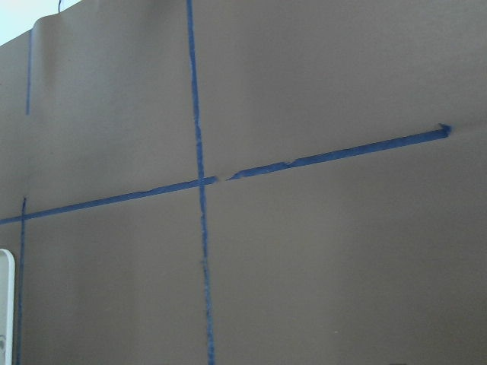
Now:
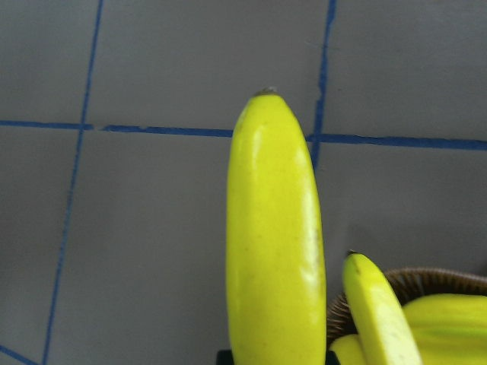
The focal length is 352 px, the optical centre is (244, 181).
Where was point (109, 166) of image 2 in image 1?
[254, 219]
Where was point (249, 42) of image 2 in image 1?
[410, 33]
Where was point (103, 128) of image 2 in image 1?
[233, 177]
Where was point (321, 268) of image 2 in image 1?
out of view
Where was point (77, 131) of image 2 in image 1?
[197, 188]
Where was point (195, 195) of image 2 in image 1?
[396, 225]
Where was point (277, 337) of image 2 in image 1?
out of view
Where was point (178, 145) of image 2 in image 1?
[348, 171]
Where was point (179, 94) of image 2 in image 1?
[329, 113]
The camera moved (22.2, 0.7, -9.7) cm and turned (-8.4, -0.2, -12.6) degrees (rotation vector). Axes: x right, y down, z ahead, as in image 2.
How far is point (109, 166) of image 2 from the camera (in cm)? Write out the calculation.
In image 1: (254, 219)
Lens distortion: small
Corrected for the turn = (254, 219) rotated by (8.4, 0.2, 12.6) degrees = (252, 169)
Parallax in x = 252 - 109 = 143 px
Pixels from centre = 252 - 244 = 8 px
Depth = (focal length × move right - pixels from centre × move ahead) / parallax = (352 × 22.2 - 8 × (-9.7)) / 143 = (7814.4 - (-77.6)) / 143 = 7892 / 143 = 55.2 cm
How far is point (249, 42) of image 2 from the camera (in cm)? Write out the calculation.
In image 1: (410, 33)
Lens distortion: small
Corrected for the turn = (410, 33) rotated by (8.4, 0.2, 12.6) degrees = (459, 12)
Parallax in x = 459 - 249 = 210 px
Pixels from centre = 459 - 244 = 215 px
Depth = (focal length × move right - pixels from centre × move ahead) / parallax = (352 × 22.2 - 215 × (-9.7)) / 210 = (7814.4 - (-2085.5)) / 210 = 9899.9 / 210 = 47.1 cm
